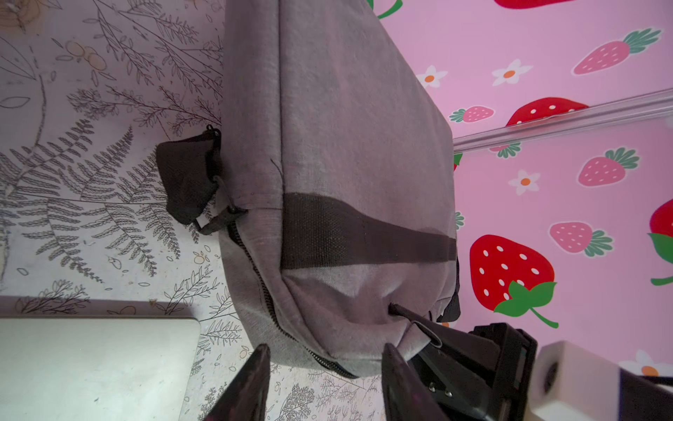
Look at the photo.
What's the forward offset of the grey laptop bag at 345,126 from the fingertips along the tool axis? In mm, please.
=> Along the tool axis, the grey laptop bag at 345,126 sits beyond the tool tip by 118 millimetres.
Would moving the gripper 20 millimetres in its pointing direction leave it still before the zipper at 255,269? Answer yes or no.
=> Yes
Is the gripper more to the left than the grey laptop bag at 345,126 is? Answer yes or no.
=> Yes
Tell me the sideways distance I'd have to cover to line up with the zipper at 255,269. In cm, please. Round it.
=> The side offset from the fingertips to the zipper at 255,269 works out to 4 centimetres left.
